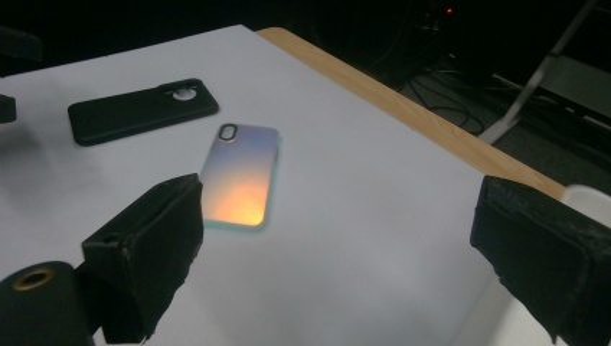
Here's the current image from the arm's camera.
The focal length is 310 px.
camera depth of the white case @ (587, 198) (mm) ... 239
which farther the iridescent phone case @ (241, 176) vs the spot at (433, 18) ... spot at (433, 18)
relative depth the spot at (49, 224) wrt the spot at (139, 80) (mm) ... -166
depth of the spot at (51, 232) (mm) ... 271
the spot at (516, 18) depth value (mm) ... 1345
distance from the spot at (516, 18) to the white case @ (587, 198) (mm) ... 1482
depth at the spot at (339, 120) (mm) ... 426
